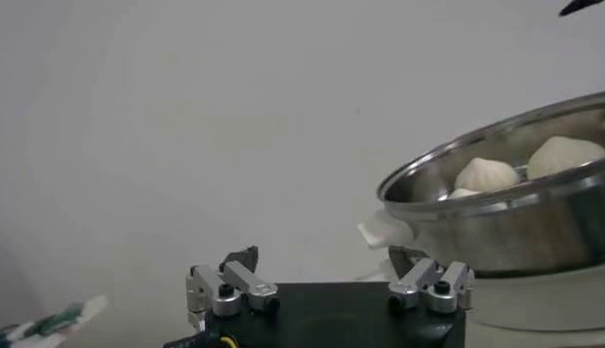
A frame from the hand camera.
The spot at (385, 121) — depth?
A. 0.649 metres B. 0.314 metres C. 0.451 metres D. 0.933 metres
A
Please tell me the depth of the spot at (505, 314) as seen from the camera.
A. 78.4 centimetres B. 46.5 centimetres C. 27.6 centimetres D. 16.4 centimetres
C
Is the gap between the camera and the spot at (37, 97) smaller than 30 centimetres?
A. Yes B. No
B
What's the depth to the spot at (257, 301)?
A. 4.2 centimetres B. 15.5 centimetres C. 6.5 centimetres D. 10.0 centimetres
B
